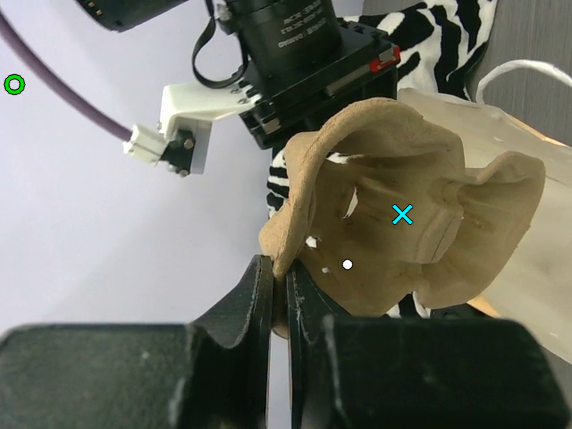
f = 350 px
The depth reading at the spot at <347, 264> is 18.1 cm.
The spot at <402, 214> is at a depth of 18.1 cm.
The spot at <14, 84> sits 57.4 cm from the camera.
